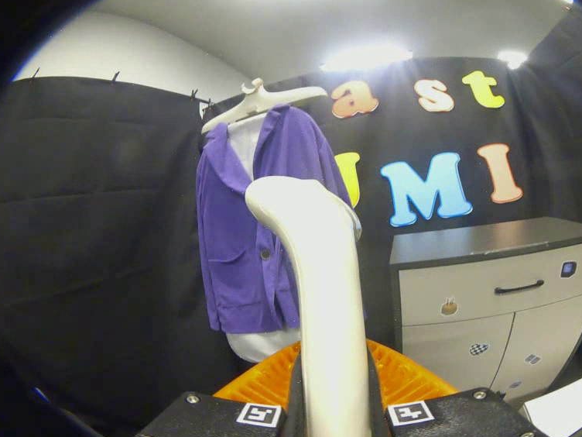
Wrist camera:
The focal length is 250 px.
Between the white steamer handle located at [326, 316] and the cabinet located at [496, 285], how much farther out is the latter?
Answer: The cabinet located at [496, 285] is 23.6 cm farther back.
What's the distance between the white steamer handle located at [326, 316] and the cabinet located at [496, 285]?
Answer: Straight line: 44.4 cm.
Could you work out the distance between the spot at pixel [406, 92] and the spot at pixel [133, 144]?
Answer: About 131.2 cm, straight-line.
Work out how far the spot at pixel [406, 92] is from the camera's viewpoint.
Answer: That's 97.7 cm.
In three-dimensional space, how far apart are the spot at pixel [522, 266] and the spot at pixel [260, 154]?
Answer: Somewhere around 61.6 cm.
